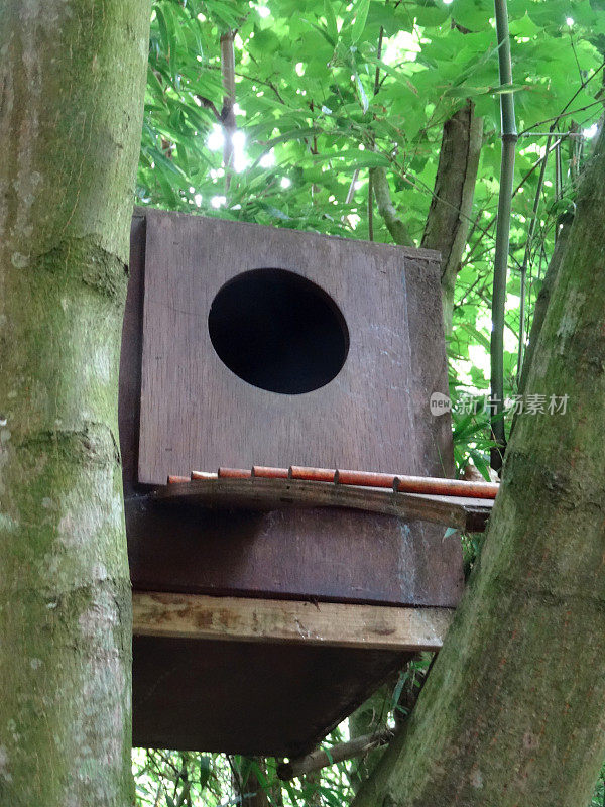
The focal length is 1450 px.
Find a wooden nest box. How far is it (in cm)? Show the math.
Position in the image: (277, 404)
Opposite edges: (273, 755), (281, 230)
Span in pixels = √((281 − 273)² + (755 − 230)²) = 525 px
Actual span ≈ 56.3 cm
Depth = focal length × actual span / span in pixels = 1450 × 56.3 / 525 = 155.5 cm
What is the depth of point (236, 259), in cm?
159.5
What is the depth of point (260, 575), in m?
1.46
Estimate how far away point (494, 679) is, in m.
1.10
